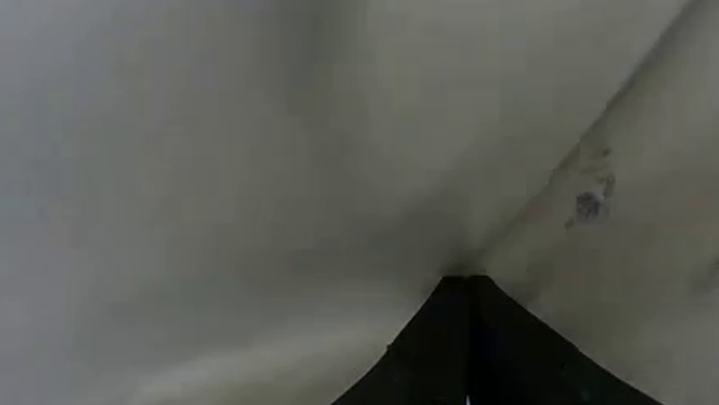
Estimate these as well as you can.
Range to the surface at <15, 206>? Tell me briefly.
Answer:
The surface at <15, 206> appears at a camera distance of 11.7 cm.
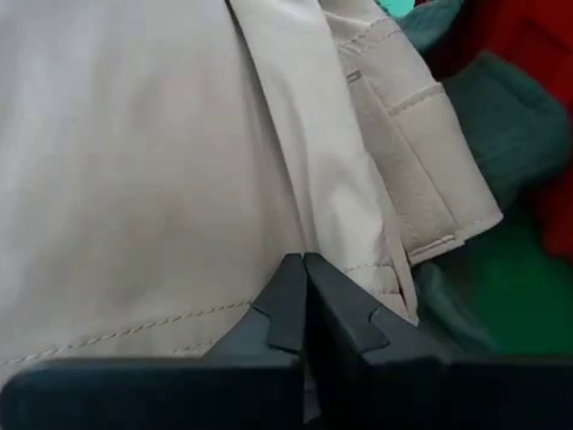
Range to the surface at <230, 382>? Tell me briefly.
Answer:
The surface at <230, 382> appears at a camera distance of 3.4 cm.
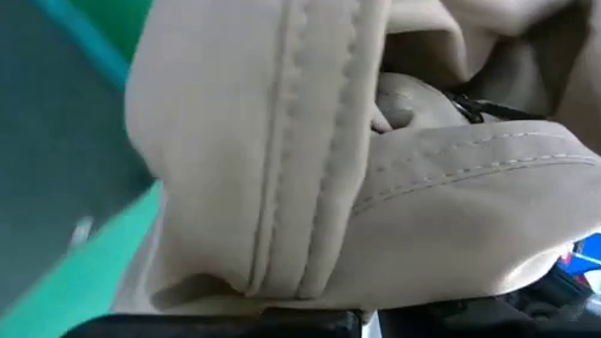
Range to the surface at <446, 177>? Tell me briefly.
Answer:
The surface at <446, 177> appears at a camera distance of 7.8 cm.
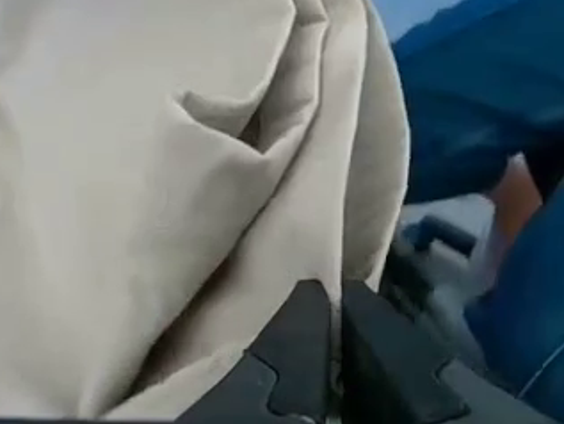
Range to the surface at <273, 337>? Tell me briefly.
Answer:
The surface at <273, 337> appears at a camera distance of 8.1 cm.
